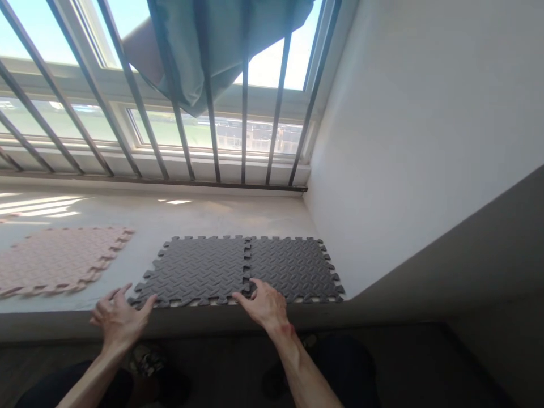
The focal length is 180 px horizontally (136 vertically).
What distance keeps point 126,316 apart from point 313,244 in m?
0.584

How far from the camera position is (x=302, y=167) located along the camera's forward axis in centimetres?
92.6

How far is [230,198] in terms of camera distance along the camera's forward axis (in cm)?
96.7

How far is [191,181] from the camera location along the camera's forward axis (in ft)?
2.937

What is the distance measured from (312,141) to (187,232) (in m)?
0.788

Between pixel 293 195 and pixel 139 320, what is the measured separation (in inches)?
34.64

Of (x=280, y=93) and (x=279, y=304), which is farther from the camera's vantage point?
(x=280, y=93)

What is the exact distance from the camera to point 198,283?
0.500 metres

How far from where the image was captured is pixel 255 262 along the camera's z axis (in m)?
0.584

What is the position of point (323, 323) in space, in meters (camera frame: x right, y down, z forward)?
(0.212, 0.650, 0.704)

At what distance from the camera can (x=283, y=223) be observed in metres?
0.798

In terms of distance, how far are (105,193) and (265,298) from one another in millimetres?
1114

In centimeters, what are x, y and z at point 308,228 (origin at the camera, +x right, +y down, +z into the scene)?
(16.5, 14.9, 79.0)

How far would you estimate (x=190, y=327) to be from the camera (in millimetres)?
861

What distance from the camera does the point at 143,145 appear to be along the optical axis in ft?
2.926

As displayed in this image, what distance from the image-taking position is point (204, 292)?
478mm

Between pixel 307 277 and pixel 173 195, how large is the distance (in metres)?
0.865

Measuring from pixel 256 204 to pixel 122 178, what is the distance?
676 millimetres

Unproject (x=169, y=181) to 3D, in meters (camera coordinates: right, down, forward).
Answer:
(-0.510, -0.147, 0.886)
